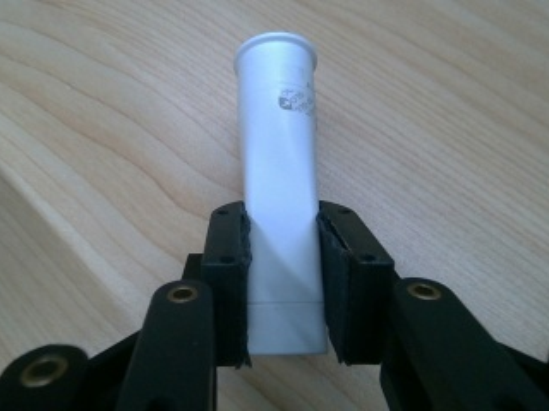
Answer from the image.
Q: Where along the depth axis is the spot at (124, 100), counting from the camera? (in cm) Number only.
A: 14.2
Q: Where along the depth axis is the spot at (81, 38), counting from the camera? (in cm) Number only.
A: 15.2
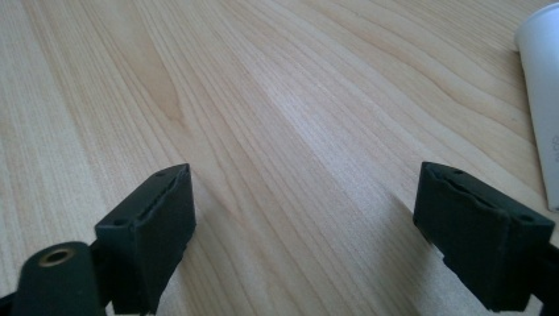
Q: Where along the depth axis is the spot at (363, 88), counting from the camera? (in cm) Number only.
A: 12.8
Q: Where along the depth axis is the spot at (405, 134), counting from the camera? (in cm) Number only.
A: 11.6
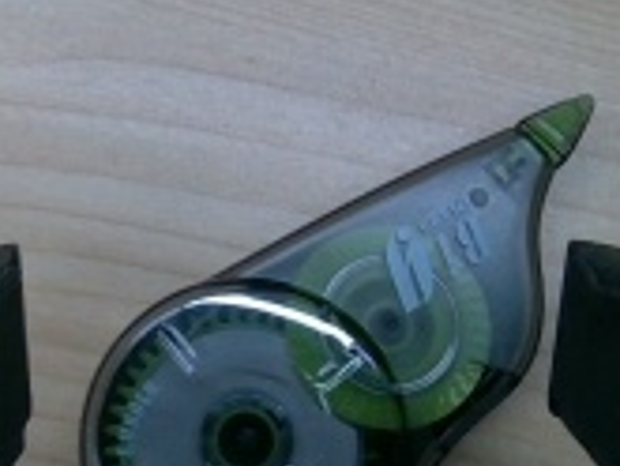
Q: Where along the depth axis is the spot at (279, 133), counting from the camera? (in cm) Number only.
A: 14.3
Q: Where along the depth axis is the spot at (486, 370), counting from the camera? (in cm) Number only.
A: 12.4
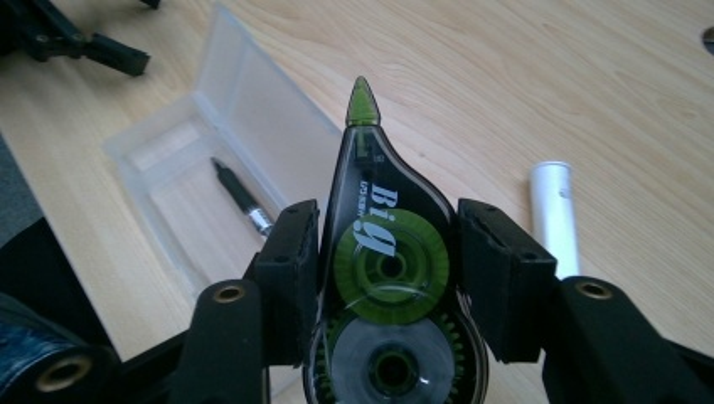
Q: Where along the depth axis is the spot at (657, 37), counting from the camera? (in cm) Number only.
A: 31.5
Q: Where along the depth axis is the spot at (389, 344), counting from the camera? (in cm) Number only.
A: 8.8
